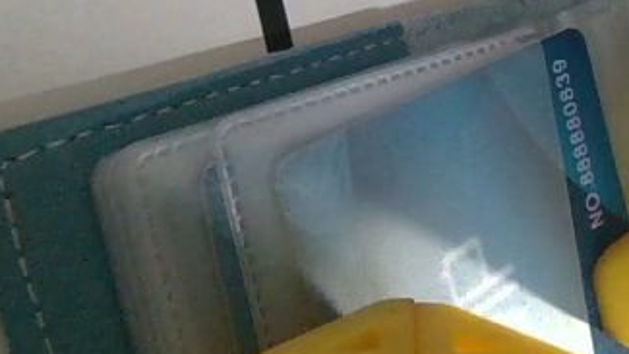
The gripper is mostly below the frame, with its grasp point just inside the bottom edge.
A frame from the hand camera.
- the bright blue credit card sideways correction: right 0.3 inches
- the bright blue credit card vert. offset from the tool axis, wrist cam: up 0.4 inches
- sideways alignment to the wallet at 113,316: left 1.2 inches
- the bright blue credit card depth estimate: 4.0 inches
